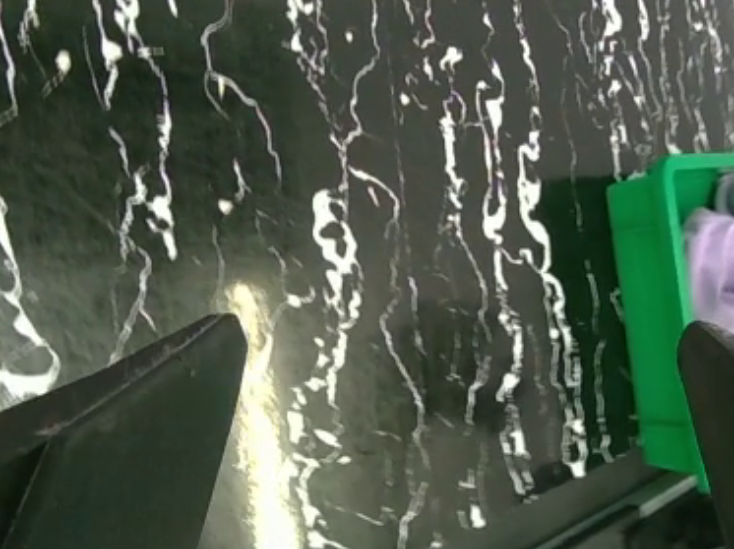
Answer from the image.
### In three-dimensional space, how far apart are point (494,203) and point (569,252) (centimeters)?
around 8.5 centimeters

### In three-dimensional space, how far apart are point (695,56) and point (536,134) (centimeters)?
around 28.3 centimeters

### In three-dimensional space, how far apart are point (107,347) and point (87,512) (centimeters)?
around 24.4 centimeters

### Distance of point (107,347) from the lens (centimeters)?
around 33.1 centimeters

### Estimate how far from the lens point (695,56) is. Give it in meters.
around 0.694 meters

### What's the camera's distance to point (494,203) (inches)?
around 19.3 inches

